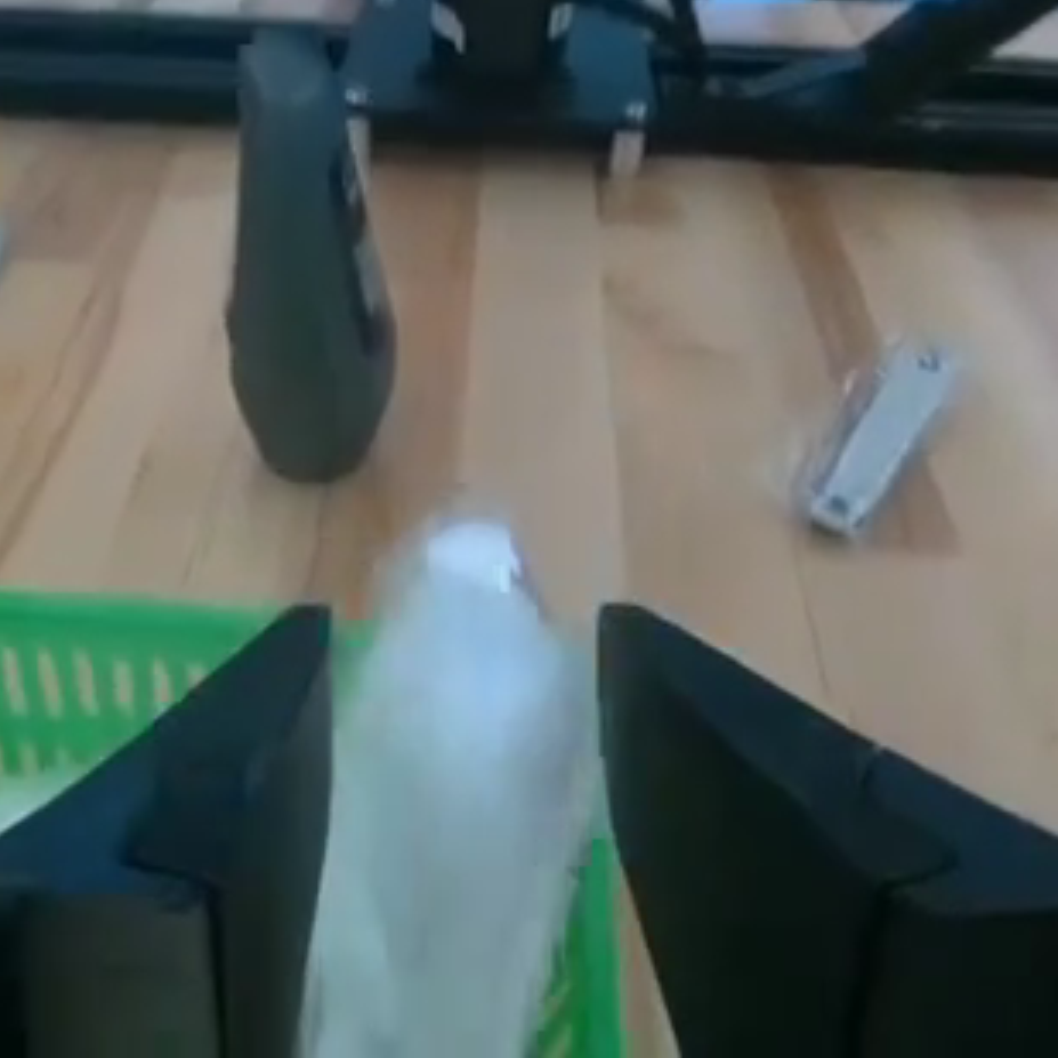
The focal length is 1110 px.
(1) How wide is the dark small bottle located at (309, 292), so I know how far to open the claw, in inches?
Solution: 1.3 inches
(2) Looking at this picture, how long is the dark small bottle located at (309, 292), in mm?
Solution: 114 millimeters
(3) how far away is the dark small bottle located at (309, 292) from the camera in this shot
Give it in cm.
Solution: 26.2 centimeters
